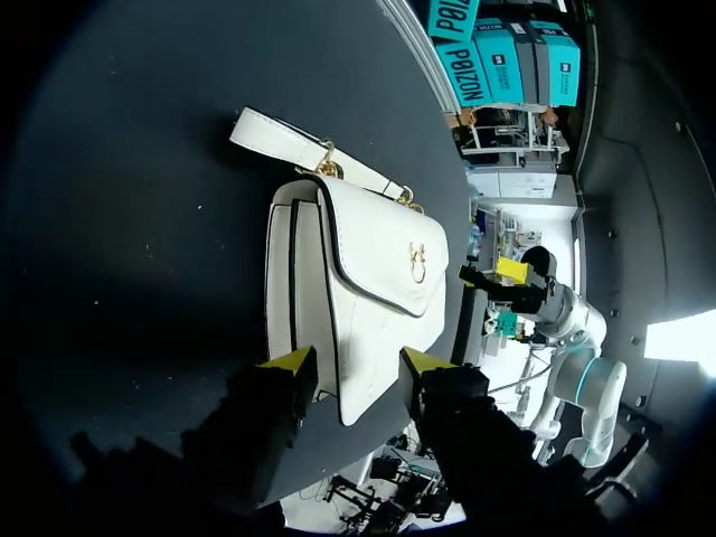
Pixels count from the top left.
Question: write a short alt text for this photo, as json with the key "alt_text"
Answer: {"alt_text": "a white handbag with gold hardware on a dark table, between the fingers of a robot gripper"}

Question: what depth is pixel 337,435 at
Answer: Approximately 20.0 centimeters.

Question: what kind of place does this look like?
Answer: it looks like a robotics lab or workshop, with a robot arm and stacked boxes in the background.

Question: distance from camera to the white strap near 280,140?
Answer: 10.7 centimeters.

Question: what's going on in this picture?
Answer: a gripper with yellow on its fingertips is reaching toward a white bag lying on a dark surface, with another robot arm off to the side.

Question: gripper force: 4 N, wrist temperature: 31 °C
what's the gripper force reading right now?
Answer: 4 N

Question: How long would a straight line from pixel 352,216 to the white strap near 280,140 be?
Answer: They're about 5.7 centimeters apart.

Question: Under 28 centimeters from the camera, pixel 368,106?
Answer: yes

